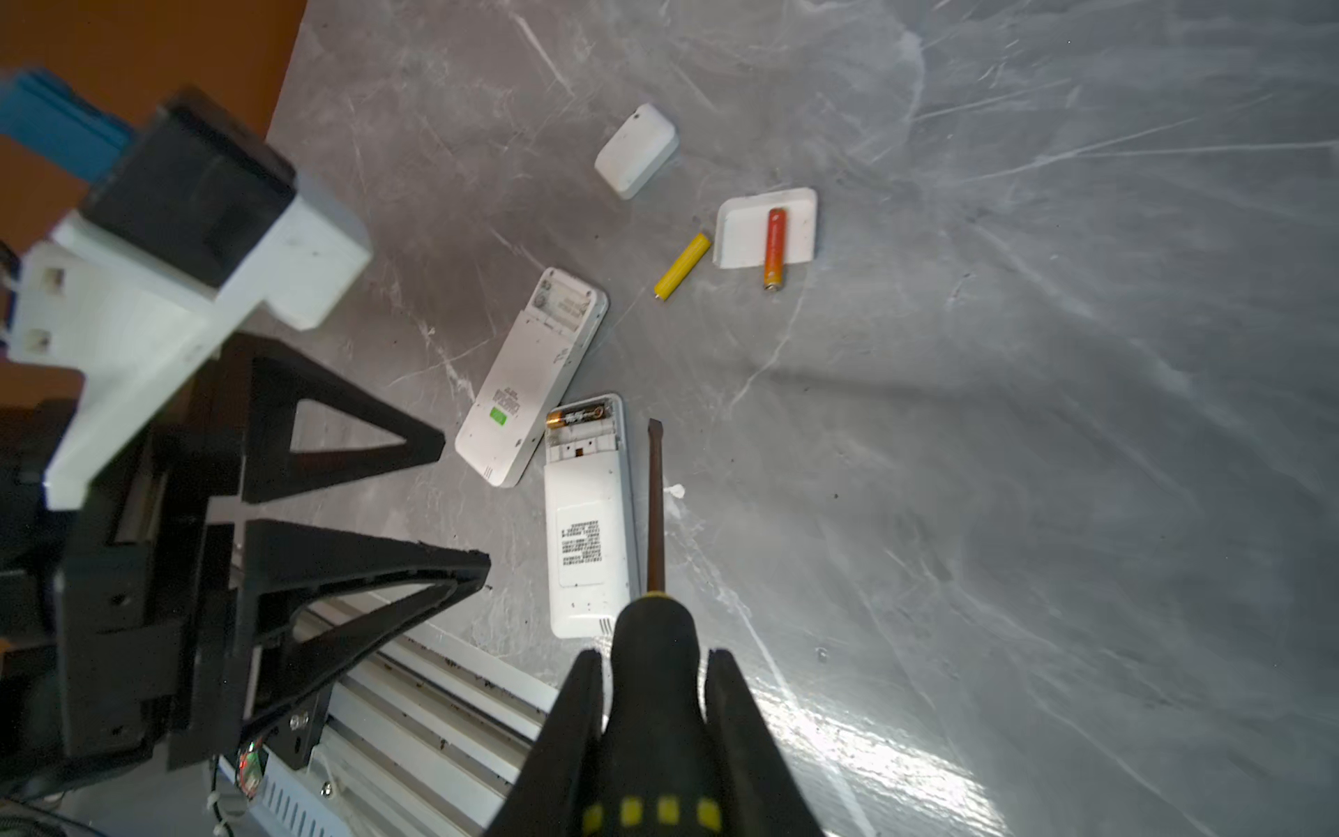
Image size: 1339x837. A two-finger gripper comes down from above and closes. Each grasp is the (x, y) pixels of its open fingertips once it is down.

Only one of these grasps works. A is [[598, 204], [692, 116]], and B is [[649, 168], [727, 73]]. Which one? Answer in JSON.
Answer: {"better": "A", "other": "finger_hits_object"}

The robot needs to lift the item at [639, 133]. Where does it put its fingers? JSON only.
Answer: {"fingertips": [[603, 200], [674, 107]]}

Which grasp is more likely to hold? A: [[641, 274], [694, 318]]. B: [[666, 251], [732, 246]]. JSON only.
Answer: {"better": "A", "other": "blocked"}

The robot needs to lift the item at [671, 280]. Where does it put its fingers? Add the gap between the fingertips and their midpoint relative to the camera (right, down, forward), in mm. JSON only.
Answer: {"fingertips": [[669, 257], [702, 285]], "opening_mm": 31, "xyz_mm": [19, -77, 289]}

